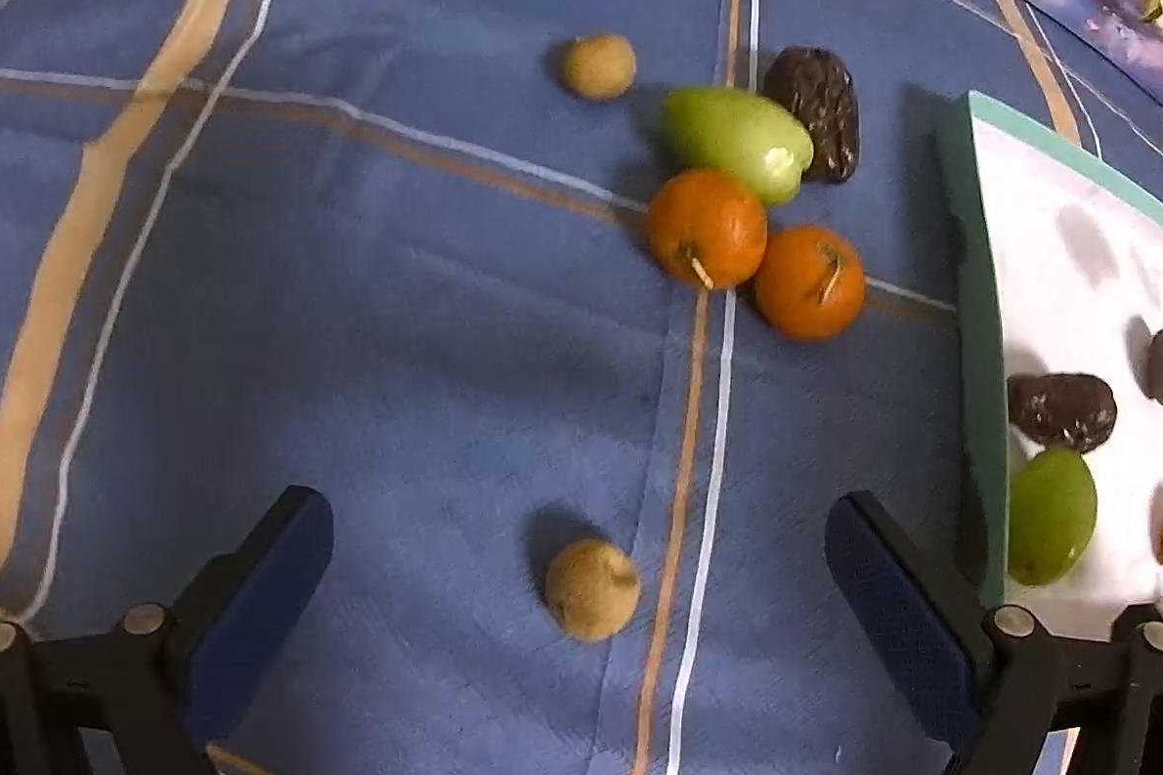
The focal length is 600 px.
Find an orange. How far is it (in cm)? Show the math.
Pixel: (704, 216)
Opposite edges: (648, 209), (766, 248)
Apparent size = sqrt((766 - 648)^2 + (248 - 209)^2) = 124 px
Real size ≈ 3.6 cm
Depth = focal length * real size / apparent size = 600 * 3.6 / 124 = 17.4 cm
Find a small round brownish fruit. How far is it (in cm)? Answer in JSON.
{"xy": [590, 582], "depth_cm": 13.5}
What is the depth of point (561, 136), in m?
0.198
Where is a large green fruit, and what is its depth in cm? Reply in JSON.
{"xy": [725, 128], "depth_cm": 17.5}
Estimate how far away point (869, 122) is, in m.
0.223
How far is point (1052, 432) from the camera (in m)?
0.166
